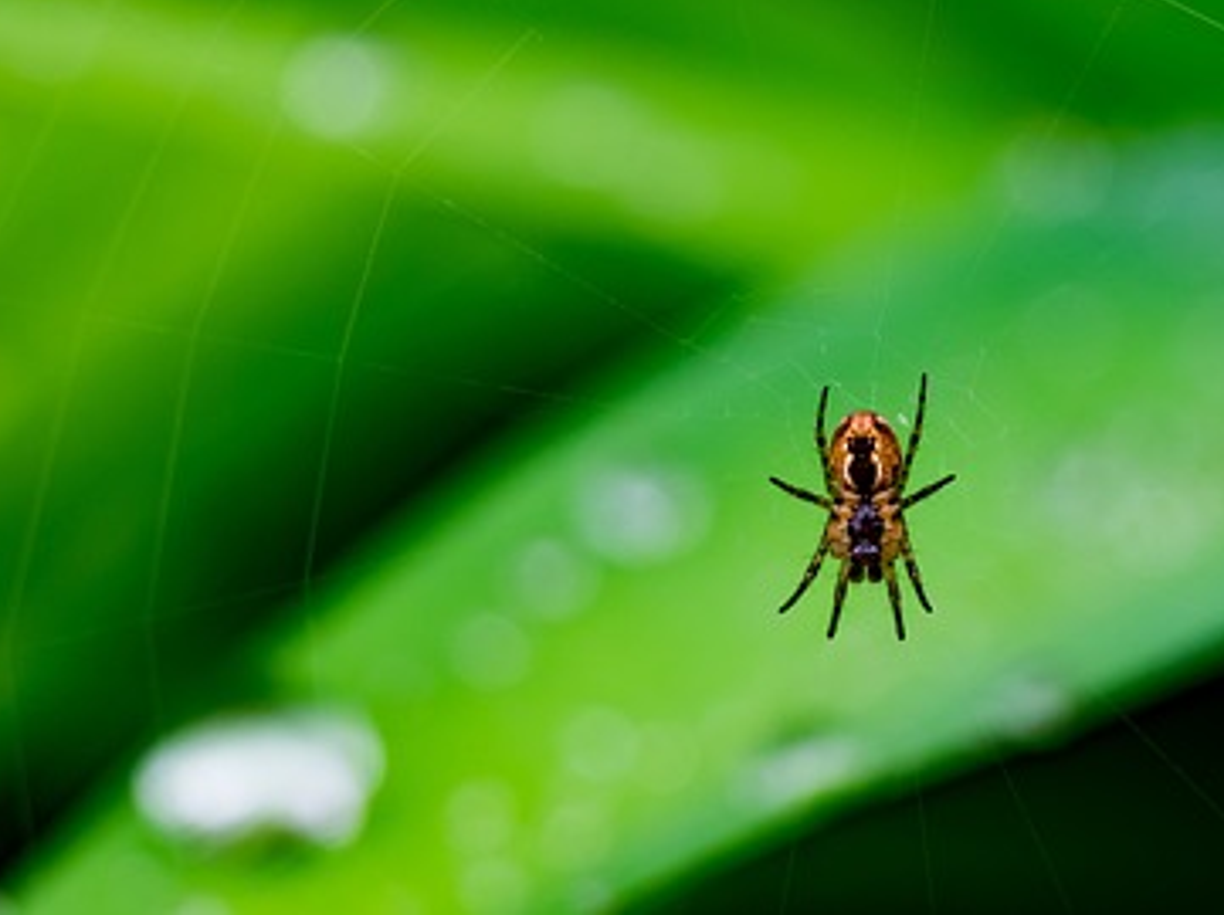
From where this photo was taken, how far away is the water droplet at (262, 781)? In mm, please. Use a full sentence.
In camera coordinates, the water droplet at (262, 781) has a depth of 115 millimeters.
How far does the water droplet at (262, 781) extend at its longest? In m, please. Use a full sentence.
The true length of the water droplet at (262, 781), not its pixel size, is 0.010 meters.
